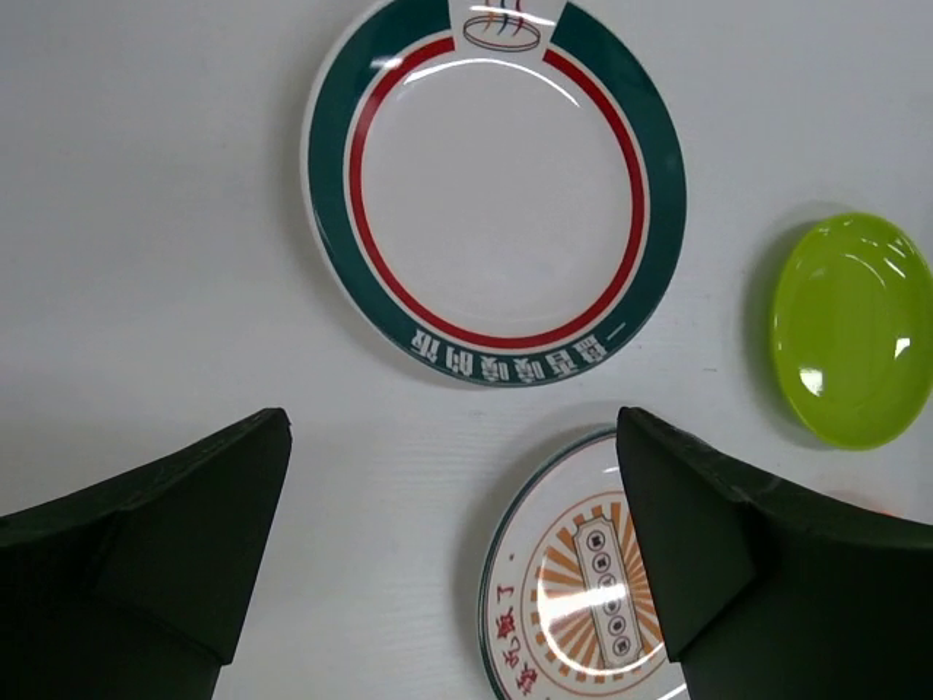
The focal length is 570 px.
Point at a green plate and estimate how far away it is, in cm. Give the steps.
Location: (853, 299)
Opposite edges: (852, 213), (852, 448)
Size in the image = 448 − 213 = 235 px
Physical size ≈ 15.0 cm
Depth = focal length × physical size ÷ size in the image = 570 × 15.0 ÷ 235 = 36.4 cm
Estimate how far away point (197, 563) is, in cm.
10.2
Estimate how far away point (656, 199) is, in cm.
31.3
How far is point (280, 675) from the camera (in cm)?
26.0
